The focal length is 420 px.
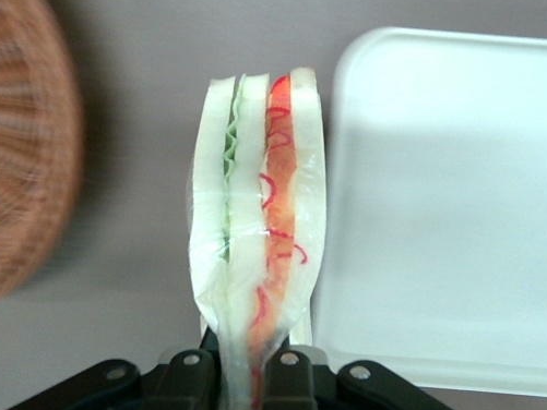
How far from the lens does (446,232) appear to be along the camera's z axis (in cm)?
30.5

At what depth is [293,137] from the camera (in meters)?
0.155

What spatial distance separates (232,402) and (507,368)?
1.009 feet

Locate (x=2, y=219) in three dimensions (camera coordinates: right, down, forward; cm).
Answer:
(-19.2, 1.0, 30.5)

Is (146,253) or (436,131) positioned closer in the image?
(436,131)

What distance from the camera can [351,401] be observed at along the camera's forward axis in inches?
4.13

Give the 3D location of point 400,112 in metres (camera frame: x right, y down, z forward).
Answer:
(0.085, -0.062, 0.279)

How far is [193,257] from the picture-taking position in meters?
0.136

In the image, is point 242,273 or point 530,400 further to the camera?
point 530,400

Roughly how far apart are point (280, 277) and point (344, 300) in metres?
0.210

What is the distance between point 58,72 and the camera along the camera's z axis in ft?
0.741

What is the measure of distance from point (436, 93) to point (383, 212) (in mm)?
89

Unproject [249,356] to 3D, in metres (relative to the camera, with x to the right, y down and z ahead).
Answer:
(-0.007, 0.044, 0.124)

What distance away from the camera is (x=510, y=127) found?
0.908 ft

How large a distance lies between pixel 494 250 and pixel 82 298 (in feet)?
1.051

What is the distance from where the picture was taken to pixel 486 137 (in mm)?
280

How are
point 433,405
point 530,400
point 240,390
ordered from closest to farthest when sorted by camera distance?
point 433,405 → point 240,390 → point 530,400

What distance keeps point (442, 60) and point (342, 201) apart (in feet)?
0.375

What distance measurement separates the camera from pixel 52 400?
101mm

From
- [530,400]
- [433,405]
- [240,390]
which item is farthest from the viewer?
[530,400]

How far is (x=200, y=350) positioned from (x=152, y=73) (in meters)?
0.213

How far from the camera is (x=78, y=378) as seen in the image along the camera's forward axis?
0.363ft

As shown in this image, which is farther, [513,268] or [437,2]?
[513,268]
